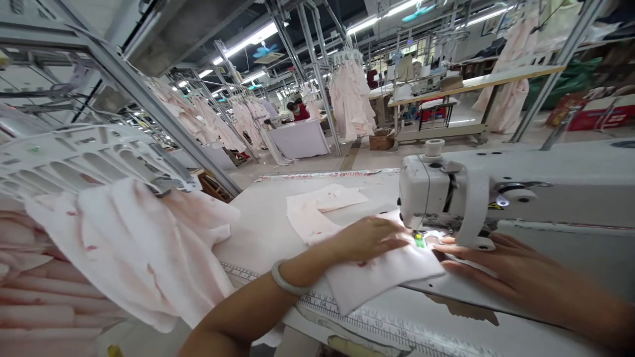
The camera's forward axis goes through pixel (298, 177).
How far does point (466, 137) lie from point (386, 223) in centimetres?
274.0

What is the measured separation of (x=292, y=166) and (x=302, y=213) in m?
2.434

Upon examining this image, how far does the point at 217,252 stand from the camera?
40.3 cm

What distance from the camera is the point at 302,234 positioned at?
0.362 metres

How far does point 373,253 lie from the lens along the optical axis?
24.9cm

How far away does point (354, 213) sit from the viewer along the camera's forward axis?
0.394m

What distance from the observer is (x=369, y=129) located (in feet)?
7.248

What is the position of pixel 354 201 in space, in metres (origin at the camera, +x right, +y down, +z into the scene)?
(0.153, 0.088, 0.426)

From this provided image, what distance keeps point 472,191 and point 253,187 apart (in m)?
0.656

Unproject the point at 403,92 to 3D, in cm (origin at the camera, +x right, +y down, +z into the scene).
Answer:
(108.8, -117.1, 160.4)

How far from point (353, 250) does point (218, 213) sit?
28.1 centimetres

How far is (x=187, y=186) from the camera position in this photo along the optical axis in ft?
0.757

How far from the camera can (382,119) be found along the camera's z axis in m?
3.070

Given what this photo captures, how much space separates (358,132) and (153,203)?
2451mm

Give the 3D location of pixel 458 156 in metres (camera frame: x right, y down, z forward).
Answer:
(0.179, -0.032, 0.172)

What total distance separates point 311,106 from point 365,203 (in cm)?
235.1

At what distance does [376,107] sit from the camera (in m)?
2.908

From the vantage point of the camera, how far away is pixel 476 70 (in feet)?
12.792
